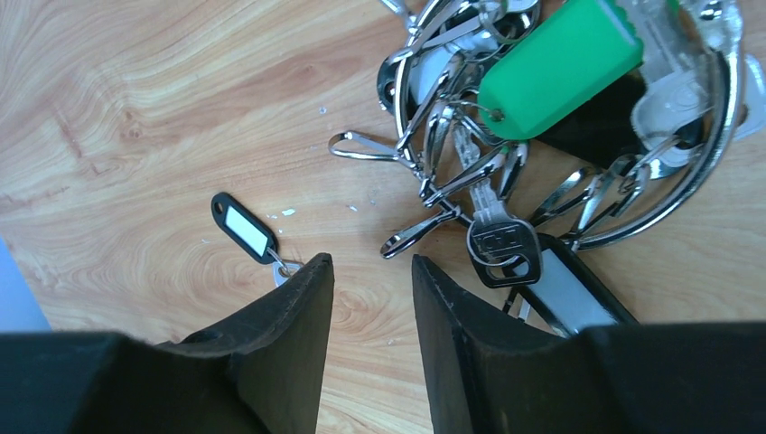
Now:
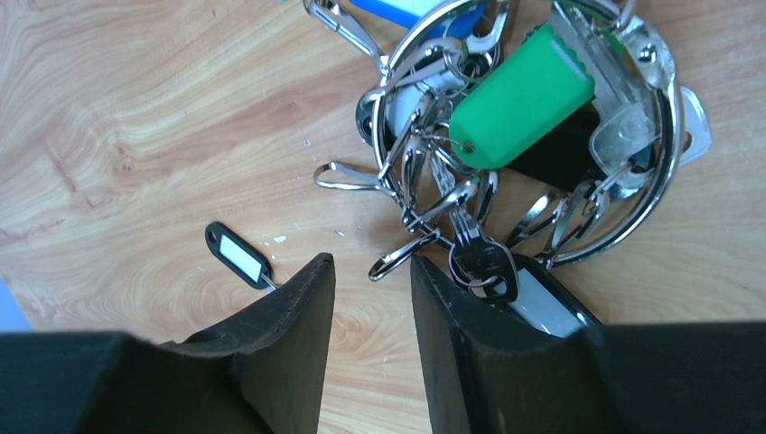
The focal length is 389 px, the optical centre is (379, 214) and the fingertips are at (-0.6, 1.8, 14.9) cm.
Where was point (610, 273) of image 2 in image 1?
[640, 258]
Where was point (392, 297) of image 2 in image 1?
[402, 276]
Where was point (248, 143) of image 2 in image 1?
[261, 109]
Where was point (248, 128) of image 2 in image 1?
[262, 94]
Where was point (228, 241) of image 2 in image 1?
[235, 213]
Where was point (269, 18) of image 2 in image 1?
out of view
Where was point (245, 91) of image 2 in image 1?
[261, 54]
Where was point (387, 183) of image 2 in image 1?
[407, 153]
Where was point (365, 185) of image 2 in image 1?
[382, 156]
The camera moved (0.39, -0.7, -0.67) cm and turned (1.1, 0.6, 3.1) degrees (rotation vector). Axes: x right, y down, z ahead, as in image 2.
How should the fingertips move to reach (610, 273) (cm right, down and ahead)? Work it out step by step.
Same point in image 1: (640, 258)
Lens distortion: small
With the camera's turn undone = (640, 258) rotated by (-1.1, -0.6, -3.1) degrees = (637, 251)
Shift in x = 637 - 610 = 27 px
Pixels from centre = 637 - 379 = 258 px
Depth = (focal length * move right - pixels from centre * move ahead) / shift = (389 * 0.39 - 258 * (-0.67)) / 27 = (151.71 - (-172.86)) / 27 = 324.57 / 27 = 12.0 cm
Right of the camera = (x - centre x) * depth / focal length = (610 - 379) * 12.0 / 389 = 7.1 cm
Down from the camera = (y - centre y) * depth / focal length = (273 - 214) * 12.0 / 389 = 1.8 cm
From the fingertips = (right, down, depth) - fingertips = (7.1, 1.8, 12.0) - (-0.6, 1.8, 14.9) = (7.7, 0.0, -2.9) cm
Between the fingers? no
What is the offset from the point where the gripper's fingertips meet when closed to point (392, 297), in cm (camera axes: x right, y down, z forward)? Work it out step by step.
Same point in image 1: (402, 276)
Lens distortion: small, but the point shifts too little to triangulate reliably
Estimated depth: about 16.4 cm
Right of the camera = (x - centre x) * depth / focal length = (392 - 379) * 16.4 / 389 = 0.5 cm
Down from the camera = (y - centre y) * depth / focal length = (297 - 214) * 16.4 / 389 = 3.5 cm
From the fingertips = (right, down, depth) - fingertips = (0.5, 3.5, 16.4) - (-0.6, 1.8, 14.9) = (1.1, 1.7, 1.5) cm
Between the fingers? no
